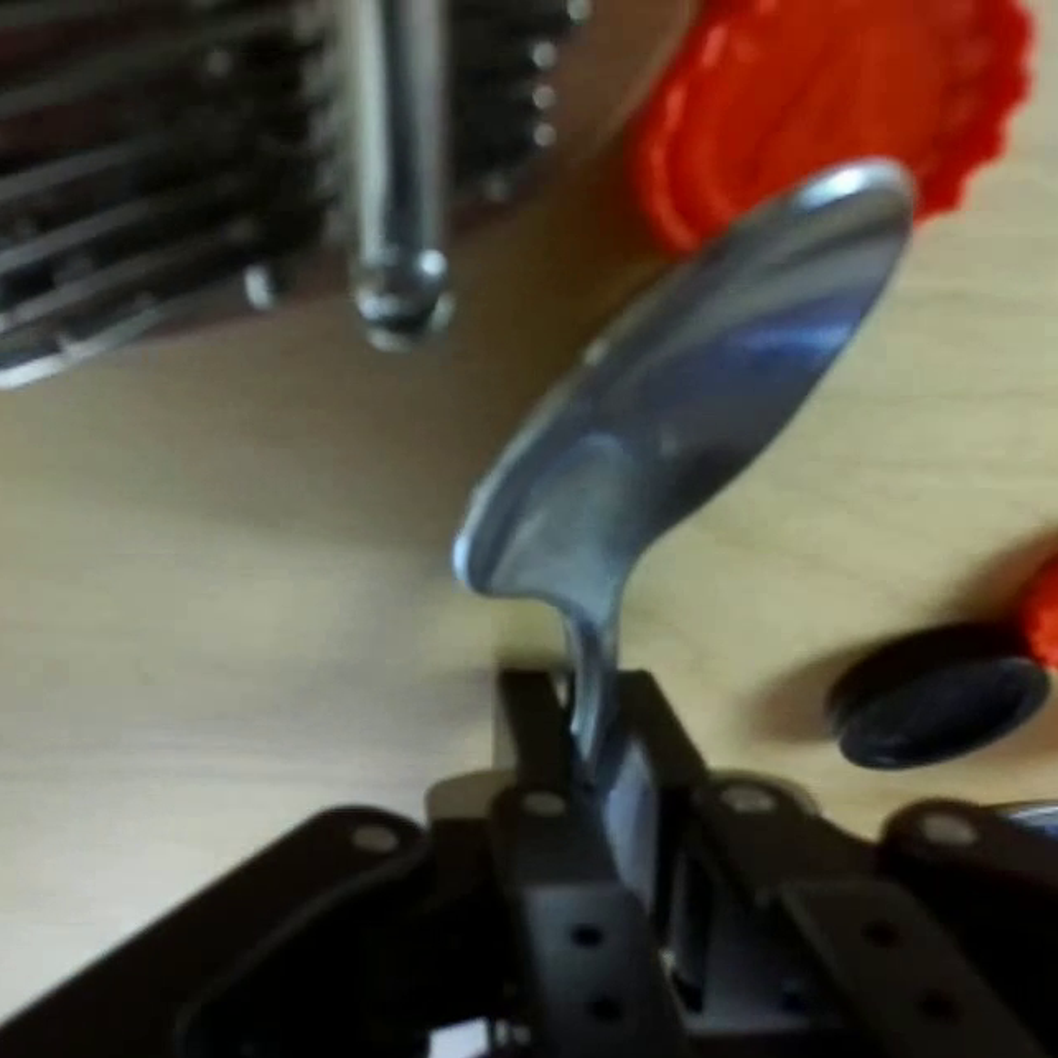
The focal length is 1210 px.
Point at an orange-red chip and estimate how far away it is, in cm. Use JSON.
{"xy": [809, 84], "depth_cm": 9.9}
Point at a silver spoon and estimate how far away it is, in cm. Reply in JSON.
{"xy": [678, 397], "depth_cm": 11.6}
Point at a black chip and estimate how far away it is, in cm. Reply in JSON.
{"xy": [948, 686], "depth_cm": 17.4}
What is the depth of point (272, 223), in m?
0.088
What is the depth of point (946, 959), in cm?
9.4
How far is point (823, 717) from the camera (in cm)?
19.5
